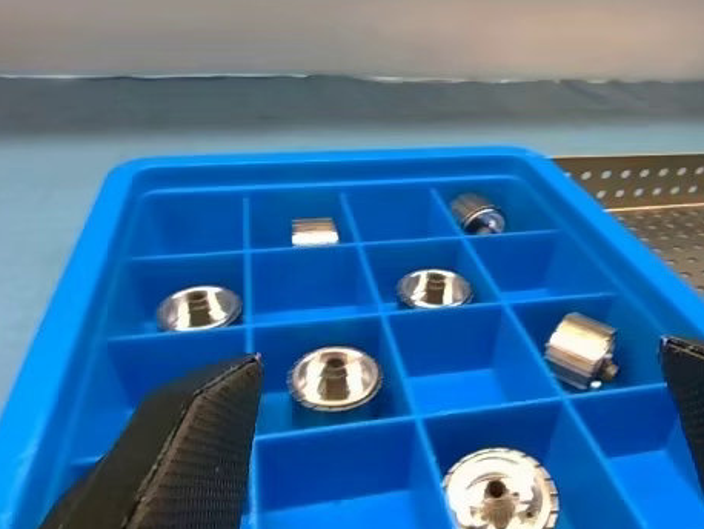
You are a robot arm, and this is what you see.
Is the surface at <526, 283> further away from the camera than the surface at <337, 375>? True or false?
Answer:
True
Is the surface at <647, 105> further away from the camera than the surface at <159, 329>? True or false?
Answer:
True
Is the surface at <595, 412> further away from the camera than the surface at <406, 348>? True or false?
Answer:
False
